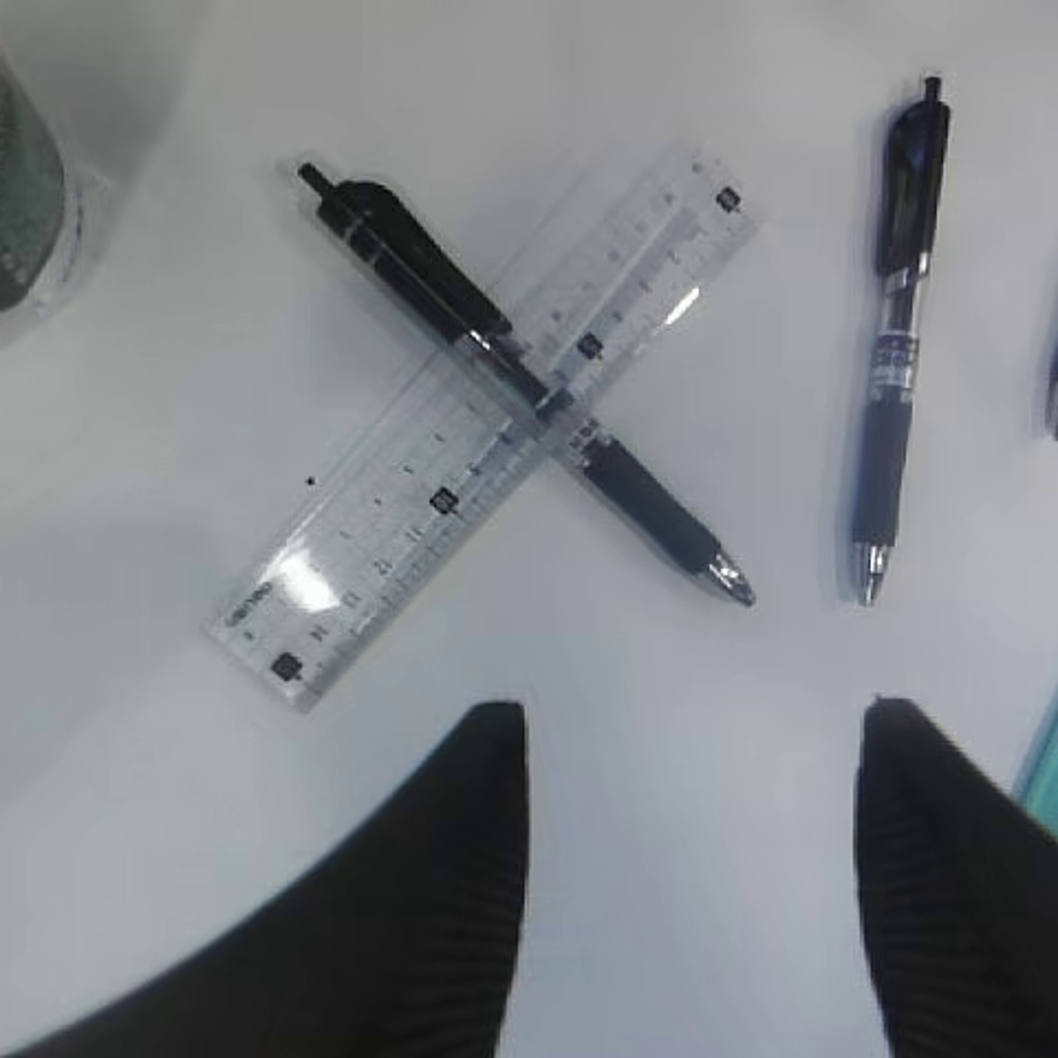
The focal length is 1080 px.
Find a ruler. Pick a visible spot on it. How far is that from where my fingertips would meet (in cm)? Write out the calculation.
Where the fingertips would meet: at (696, 777), depth ≈ 12.0 cm
Ruler: at (450, 450), depth ≈ 25.3 cm
Forward = object depth − fingertip depth = 25.3 − 12.0 = 13.3 cm
Right of the fingertips ≈ -5.5 cm
Down from the fingertips ≈ -4.1 cm
Distance = √(forward² + right² + down²) = √(13.3² + (-5.5)² + (-4.1)²) = 15.0 cm
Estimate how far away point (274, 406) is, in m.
0.247
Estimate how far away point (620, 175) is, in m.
0.277
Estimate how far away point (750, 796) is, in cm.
27.1
